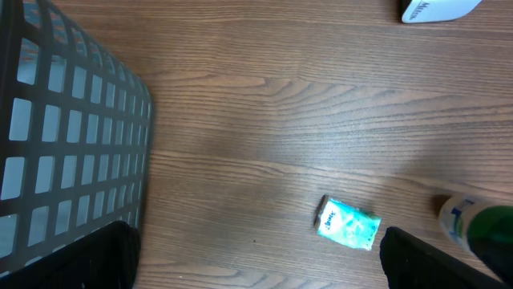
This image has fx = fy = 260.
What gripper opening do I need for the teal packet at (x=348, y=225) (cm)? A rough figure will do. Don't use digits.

Five centimetres.

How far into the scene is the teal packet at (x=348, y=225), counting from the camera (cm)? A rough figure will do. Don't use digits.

Thirty-four centimetres.

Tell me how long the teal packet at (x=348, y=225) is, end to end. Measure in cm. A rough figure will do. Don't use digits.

Eight centimetres.

